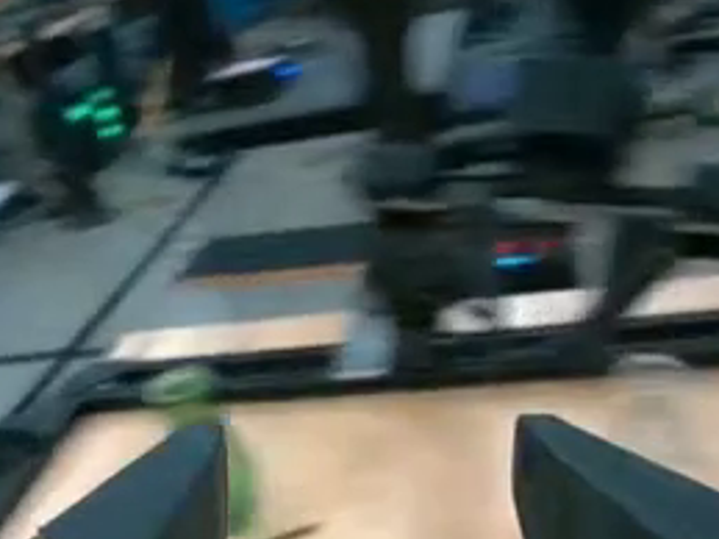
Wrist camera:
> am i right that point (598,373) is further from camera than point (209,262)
No
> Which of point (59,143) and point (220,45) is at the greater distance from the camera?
Point (59,143)
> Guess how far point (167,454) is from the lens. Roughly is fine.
Approx. 0.1 m
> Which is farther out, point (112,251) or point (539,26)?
Point (112,251)
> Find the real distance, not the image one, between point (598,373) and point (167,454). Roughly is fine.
Approx. 0.8 m
